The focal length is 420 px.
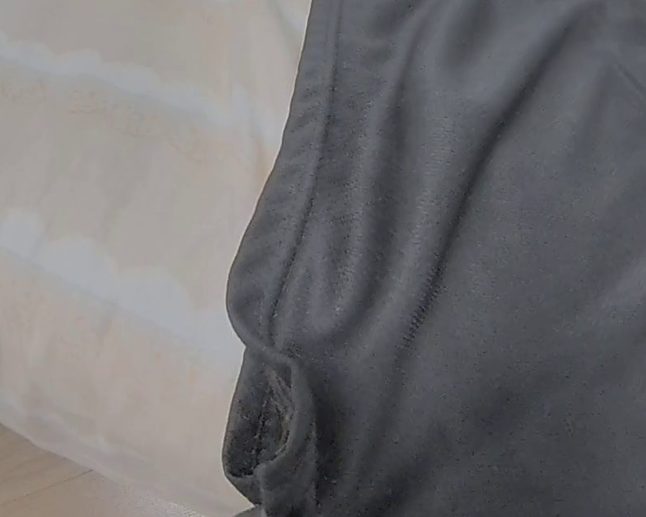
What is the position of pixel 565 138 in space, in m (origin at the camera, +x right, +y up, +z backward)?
(0.112, 0.057, -0.182)

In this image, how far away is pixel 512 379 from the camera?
0.461ft

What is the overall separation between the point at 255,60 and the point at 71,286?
4.59 inches

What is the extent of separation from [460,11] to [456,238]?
0.133 meters

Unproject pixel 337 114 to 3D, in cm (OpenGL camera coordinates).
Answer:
(0.6, 5.6, -16.3)

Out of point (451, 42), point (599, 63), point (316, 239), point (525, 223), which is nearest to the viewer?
point (316, 239)

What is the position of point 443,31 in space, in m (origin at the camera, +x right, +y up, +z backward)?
(0.060, 0.111, -0.195)

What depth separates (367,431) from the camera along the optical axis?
0.404 ft

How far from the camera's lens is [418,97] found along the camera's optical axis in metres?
0.173

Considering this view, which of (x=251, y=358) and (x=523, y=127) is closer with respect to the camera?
(x=251, y=358)

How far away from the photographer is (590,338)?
0.488 feet

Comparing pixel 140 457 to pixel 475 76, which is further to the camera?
pixel 475 76

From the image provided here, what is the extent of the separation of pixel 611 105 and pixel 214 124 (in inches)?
7.97

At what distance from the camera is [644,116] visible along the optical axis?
8.01 inches

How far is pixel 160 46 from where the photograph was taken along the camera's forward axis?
0.170 metres

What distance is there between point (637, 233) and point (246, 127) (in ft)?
0.566

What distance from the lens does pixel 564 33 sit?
0.220 metres

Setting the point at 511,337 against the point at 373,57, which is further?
the point at 373,57

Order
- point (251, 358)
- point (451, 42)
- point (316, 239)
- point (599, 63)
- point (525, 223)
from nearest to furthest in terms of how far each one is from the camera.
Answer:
point (251, 358) → point (316, 239) → point (525, 223) → point (451, 42) → point (599, 63)

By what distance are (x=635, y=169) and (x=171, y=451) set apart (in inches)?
9.25

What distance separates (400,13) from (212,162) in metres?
0.129

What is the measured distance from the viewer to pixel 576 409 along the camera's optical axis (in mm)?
140

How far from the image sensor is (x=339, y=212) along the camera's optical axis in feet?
0.477
